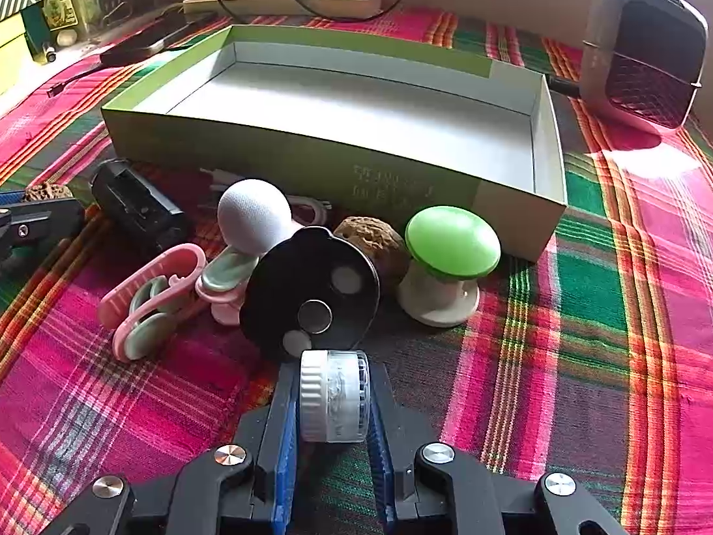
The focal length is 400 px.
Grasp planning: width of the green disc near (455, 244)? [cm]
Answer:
3.3
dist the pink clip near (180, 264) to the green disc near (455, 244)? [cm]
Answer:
10.0
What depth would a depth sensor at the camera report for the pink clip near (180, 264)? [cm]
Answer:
14.6
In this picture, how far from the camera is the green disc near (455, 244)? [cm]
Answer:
12.8
